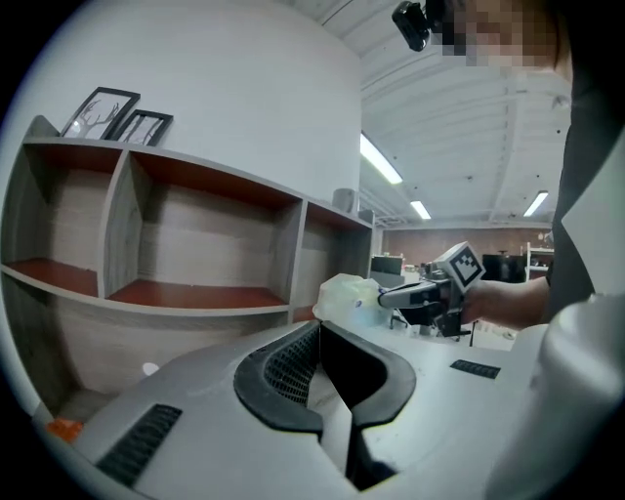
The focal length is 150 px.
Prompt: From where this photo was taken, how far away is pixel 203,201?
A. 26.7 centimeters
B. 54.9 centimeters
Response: A

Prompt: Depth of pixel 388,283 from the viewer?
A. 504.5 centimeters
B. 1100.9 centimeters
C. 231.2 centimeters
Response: C

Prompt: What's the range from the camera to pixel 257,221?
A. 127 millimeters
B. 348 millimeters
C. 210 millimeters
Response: B

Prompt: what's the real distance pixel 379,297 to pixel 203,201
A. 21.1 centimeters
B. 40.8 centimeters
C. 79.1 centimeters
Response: B

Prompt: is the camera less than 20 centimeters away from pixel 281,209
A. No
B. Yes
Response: A

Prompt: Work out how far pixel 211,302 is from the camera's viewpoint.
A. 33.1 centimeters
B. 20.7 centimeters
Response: B

